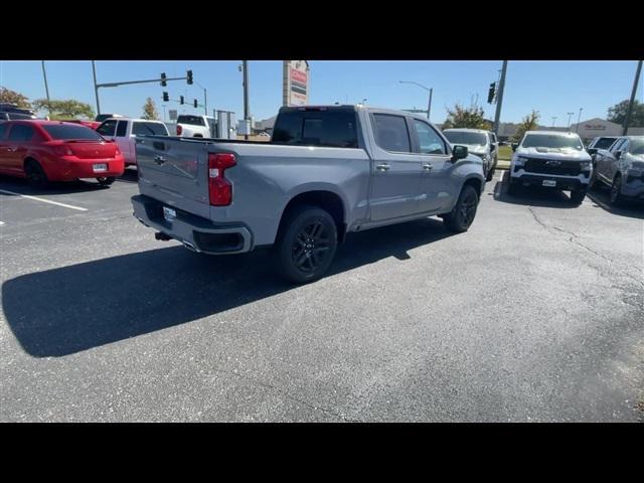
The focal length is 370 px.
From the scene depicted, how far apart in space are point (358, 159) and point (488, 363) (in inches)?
99.1

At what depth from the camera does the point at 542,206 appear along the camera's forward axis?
31.3 ft

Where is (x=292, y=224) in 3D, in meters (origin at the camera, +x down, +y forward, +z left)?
(-0.17, 3.78, 0.31)

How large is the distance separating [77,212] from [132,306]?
14.8ft

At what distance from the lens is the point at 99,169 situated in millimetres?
8680

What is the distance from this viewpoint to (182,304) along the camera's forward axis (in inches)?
140

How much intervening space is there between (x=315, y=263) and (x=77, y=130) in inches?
308

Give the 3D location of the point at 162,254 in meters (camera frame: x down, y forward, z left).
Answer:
(0.17, 4.93, 2.15)

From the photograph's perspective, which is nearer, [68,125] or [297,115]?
[297,115]

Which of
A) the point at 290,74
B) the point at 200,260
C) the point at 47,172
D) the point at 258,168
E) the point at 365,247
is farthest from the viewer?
the point at 290,74

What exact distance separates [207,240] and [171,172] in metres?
0.96

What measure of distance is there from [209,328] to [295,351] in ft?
2.68

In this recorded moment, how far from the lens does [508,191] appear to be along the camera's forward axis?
440 inches

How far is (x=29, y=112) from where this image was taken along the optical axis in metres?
23.3

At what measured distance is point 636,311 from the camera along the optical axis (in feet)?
12.5

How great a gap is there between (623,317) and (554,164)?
7340 millimetres

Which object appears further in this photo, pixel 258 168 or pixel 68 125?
pixel 68 125

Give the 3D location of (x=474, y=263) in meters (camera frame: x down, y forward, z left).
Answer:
(0.30, 5.07, -2.11)

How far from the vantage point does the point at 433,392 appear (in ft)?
8.11

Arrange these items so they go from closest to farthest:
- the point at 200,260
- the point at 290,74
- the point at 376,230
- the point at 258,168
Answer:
the point at 258,168 < the point at 200,260 < the point at 376,230 < the point at 290,74

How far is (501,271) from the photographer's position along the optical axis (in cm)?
481

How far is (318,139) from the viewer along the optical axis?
474 cm

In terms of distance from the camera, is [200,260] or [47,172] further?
[47,172]
